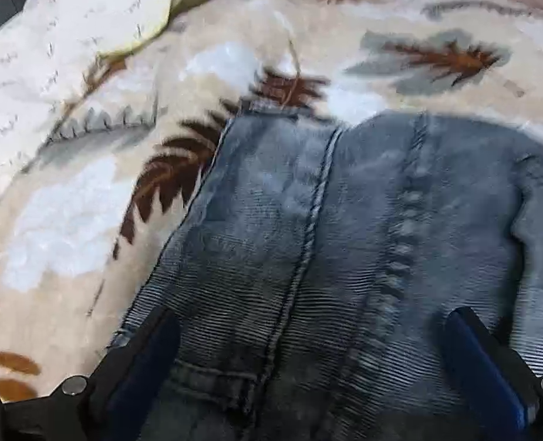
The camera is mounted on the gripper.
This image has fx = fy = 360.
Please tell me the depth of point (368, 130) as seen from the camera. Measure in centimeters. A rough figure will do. about 16 cm
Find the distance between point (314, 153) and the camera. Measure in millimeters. about 162 mm
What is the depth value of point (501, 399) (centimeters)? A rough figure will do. about 7 cm
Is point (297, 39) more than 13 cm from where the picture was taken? yes
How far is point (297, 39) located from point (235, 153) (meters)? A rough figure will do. about 0.16 m
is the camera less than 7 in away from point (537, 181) yes
